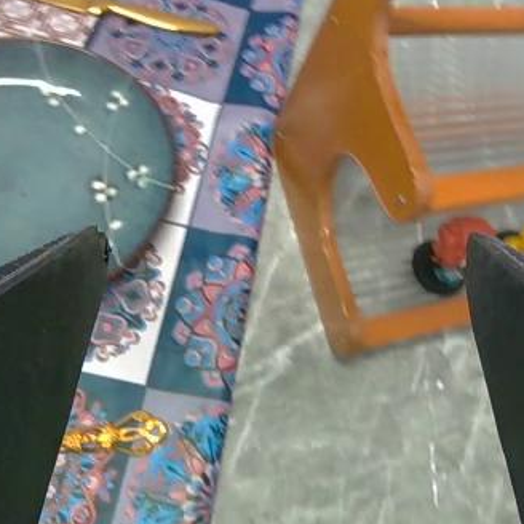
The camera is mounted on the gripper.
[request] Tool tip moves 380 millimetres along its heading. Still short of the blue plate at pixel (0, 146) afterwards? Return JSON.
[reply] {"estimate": false}
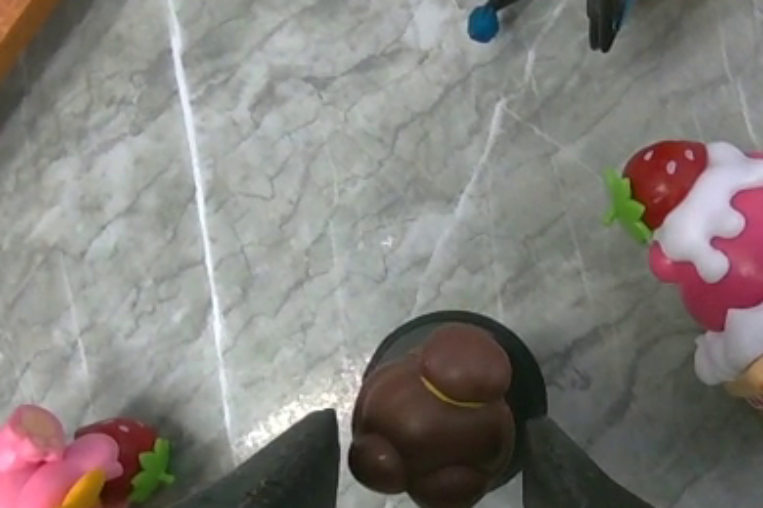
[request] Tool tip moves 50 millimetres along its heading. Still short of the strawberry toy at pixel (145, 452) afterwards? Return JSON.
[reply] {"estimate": false}
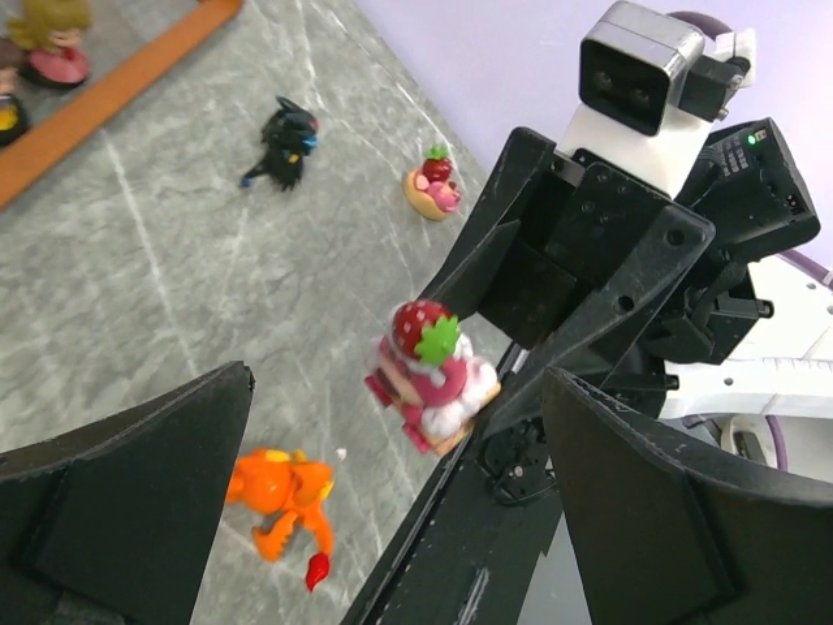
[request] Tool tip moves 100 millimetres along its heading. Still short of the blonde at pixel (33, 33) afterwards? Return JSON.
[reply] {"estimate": true}
